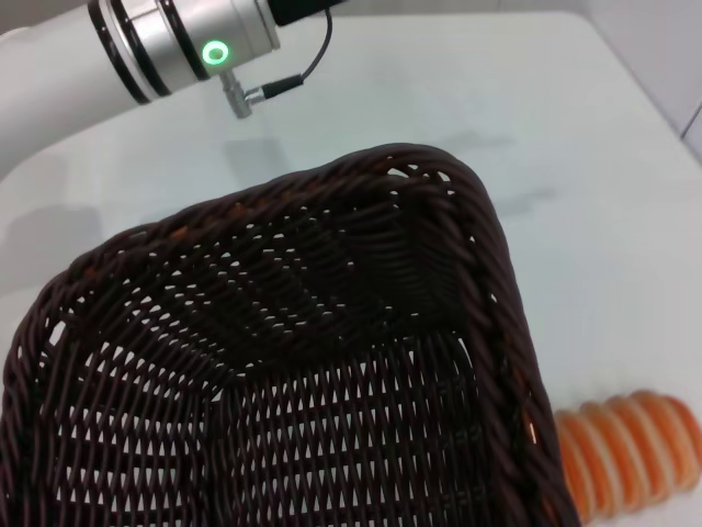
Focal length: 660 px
depth reading for pixel (634, 222) = 54.0 cm
pixel (285, 119) depth = 63.0 cm
distance camera to pixel (592, 246) = 52.2 cm
closest between pixel (404, 41) and pixel (534, 247) = pixel (534, 247)
pixel (343, 55) observed depth = 68.5 cm
pixel (115, 159) depth = 60.1 cm
pixel (534, 247) to pixel (285, 119) straight line = 26.5 cm
distance pixel (115, 159) to pixel (592, 246) = 41.7 cm
